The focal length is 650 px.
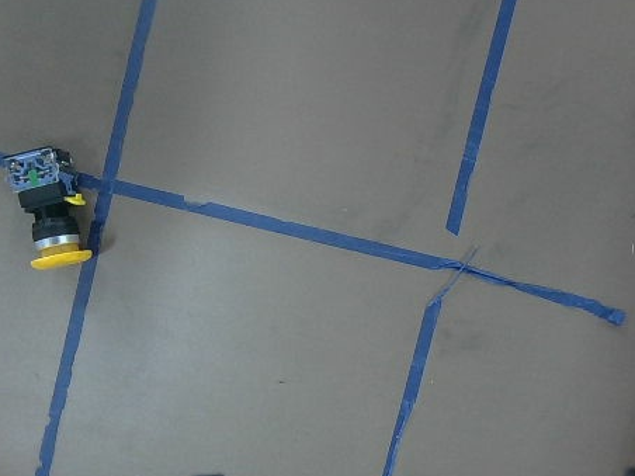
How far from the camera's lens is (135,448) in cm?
47.9

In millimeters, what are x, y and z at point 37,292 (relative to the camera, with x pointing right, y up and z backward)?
(-198, -39, -481)

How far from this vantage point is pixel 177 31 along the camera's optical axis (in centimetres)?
46.5

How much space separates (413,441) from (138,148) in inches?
11.27

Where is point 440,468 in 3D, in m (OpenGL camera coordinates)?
(0.089, -0.167, -0.463)

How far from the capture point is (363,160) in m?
0.459

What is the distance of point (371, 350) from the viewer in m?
0.464

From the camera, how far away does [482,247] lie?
1.493ft

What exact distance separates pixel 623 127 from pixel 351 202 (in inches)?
7.80

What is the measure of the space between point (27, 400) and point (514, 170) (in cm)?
38.5

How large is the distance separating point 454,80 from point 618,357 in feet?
0.753

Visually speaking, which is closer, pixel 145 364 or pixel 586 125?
pixel 586 125

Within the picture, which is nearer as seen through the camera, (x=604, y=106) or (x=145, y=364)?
(x=604, y=106)

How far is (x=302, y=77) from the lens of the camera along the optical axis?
460mm

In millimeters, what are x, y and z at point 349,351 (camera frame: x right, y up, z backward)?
(23, -81, -465)

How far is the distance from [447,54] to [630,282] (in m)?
0.208

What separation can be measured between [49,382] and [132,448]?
0.076 m

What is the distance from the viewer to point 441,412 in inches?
18.17

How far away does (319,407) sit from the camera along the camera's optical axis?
46.8 cm

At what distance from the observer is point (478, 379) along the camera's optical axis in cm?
45.9
